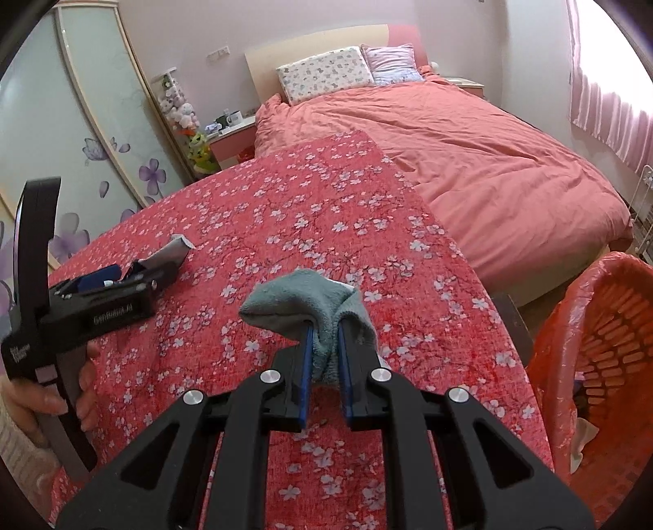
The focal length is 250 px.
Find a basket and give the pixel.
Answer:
(604, 355)

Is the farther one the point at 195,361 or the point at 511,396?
the point at 195,361

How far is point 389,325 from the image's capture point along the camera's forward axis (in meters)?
0.134

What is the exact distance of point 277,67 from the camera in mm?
1400

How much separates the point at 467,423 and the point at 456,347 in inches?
2.97

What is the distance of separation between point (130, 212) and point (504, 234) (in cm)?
174.1

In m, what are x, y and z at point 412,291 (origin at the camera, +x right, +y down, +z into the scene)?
(0.051, 0.017, 0.145)

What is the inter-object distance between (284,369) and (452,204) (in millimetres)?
572

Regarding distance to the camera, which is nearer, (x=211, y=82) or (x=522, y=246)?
(x=522, y=246)

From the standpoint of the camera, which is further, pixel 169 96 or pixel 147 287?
pixel 169 96

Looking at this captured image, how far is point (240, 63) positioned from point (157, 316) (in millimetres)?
2055

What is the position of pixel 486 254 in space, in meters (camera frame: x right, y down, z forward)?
(0.320, -0.020, 0.435)

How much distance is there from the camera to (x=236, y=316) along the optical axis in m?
0.162

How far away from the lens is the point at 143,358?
15.0 centimetres

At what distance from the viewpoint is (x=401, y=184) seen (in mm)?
214

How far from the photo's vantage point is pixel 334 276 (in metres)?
0.165

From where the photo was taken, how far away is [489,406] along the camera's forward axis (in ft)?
0.296

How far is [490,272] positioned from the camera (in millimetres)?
423
